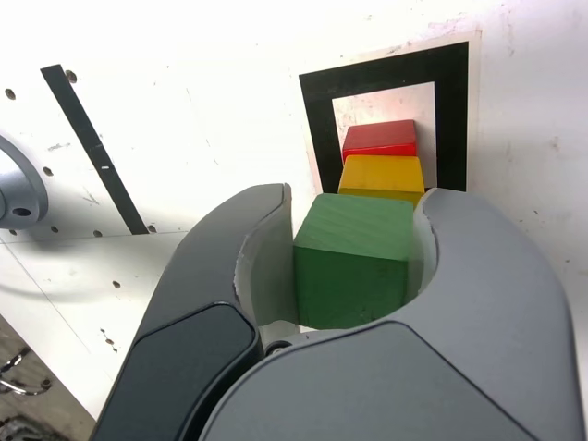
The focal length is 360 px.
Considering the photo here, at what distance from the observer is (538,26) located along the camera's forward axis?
7.32 inches

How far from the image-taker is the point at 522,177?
0.754 ft

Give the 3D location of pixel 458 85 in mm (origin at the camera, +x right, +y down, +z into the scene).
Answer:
(96, -79, 209)

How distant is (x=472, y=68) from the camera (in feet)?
0.67

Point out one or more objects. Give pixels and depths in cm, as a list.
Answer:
- yellow cube (383, 176): 18.0 cm
- green cube (352, 257): 11.3 cm

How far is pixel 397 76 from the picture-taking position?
214 millimetres

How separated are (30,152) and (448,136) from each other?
33.7 cm

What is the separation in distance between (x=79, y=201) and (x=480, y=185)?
332 millimetres

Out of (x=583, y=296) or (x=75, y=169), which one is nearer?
(x=583, y=296)

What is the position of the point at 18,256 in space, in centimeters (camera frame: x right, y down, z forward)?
(-30.6, 4.0, 39.6)

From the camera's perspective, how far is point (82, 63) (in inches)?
9.97

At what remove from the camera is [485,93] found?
0.21 meters

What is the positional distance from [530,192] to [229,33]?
217mm

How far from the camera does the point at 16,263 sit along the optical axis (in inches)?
15.96

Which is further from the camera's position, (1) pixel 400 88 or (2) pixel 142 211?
(2) pixel 142 211

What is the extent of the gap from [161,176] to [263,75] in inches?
4.80

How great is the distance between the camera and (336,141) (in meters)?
0.24

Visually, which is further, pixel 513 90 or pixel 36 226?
pixel 36 226
